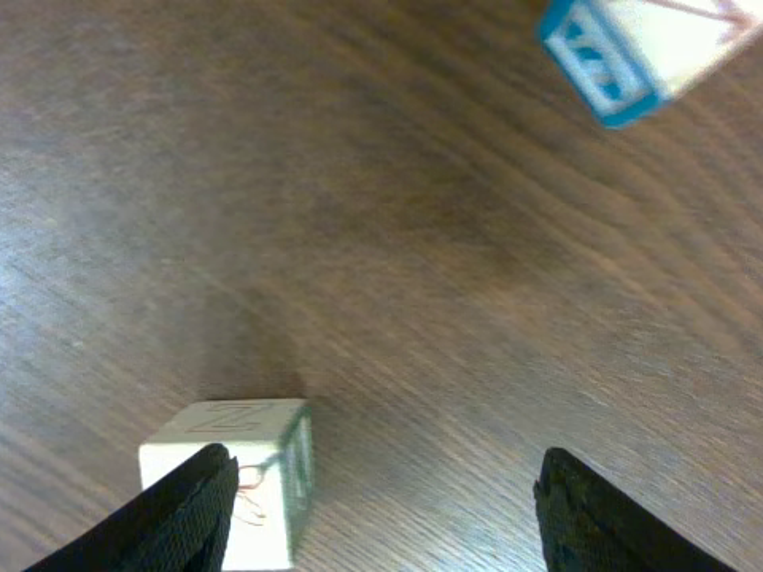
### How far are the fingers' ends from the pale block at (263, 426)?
The fingertips are 37 mm from the pale block at (263, 426).

